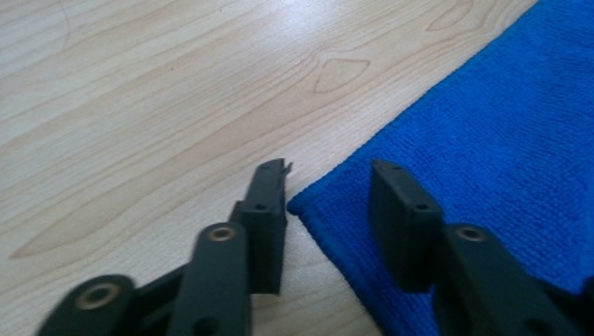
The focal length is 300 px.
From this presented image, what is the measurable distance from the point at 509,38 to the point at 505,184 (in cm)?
8.8

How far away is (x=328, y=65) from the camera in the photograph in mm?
139

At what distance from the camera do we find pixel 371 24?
5.93 inches

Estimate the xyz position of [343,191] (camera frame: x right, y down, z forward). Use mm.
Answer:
(15, 8, 96)

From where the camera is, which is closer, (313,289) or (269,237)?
(269,237)

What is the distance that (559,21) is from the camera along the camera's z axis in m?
0.143

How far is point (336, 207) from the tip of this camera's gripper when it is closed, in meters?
0.020

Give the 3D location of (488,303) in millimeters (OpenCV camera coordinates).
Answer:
(32, 22, 49)

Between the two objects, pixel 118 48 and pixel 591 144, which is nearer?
pixel 591 144

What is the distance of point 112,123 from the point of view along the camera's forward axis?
125mm

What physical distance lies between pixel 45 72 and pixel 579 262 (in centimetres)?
21.2

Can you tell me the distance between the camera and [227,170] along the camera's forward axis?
0.117 metres

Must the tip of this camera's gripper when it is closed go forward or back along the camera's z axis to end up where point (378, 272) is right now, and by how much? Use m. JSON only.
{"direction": "back", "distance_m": 0.025}

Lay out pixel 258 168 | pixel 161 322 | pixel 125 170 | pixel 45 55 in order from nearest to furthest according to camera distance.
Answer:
pixel 161 322, pixel 258 168, pixel 125 170, pixel 45 55

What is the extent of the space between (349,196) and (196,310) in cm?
5.9

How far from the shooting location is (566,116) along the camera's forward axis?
0.111 m

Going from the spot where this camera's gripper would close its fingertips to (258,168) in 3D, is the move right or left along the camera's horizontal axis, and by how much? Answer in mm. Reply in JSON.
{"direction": "left", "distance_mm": 22}

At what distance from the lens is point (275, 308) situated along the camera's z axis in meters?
0.098

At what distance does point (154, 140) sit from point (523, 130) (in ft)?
0.457

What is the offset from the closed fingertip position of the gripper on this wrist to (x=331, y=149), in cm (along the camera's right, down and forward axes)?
(0.3, -1.4, 1.0)

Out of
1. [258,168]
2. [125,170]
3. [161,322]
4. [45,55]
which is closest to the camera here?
[161,322]

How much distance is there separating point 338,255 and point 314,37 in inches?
4.06

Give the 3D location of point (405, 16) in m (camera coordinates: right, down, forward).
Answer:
(0.056, -0.077, 0.153)

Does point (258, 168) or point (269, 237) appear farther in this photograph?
point (258, 168)

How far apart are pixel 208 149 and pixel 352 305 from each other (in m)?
0.078

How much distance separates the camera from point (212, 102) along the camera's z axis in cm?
13.0

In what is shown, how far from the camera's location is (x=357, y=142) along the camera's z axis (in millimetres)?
122
